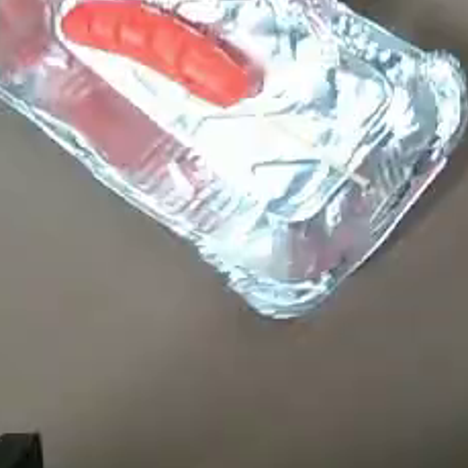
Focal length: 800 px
If air were blown at the sausages from the photo's middle outward, which way would the sausages be pushed, left or right?
Answer:
left
Is a rightward sweep from the image centre the one that risks meeting the pan at column 342, row 127?
Answer:
yes
If a slot were just wide enough for the sausages to pass through, could the pan at column 342, row 127 pass through it too?
Answer:
no
Trimming one side off the image so that the sausages stays in, which side goes, the left or right?
Answer:
right
